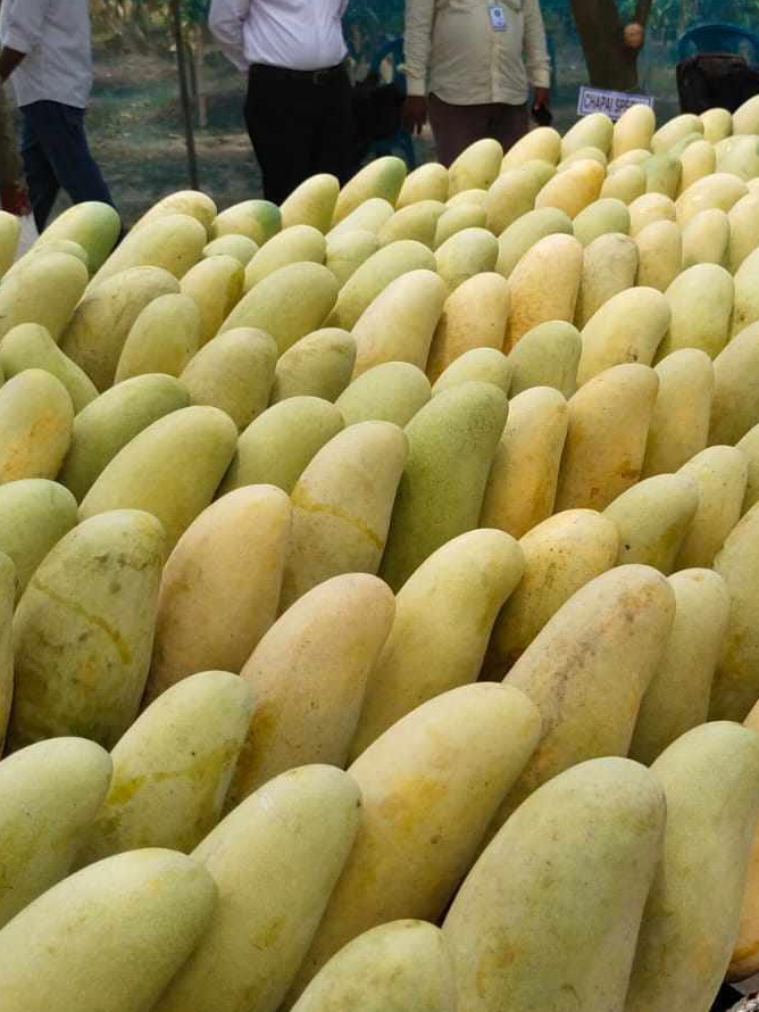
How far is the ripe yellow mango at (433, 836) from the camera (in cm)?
82.3
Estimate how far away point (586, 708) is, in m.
0.93
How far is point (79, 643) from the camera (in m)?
0.94
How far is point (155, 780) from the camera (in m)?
0.83
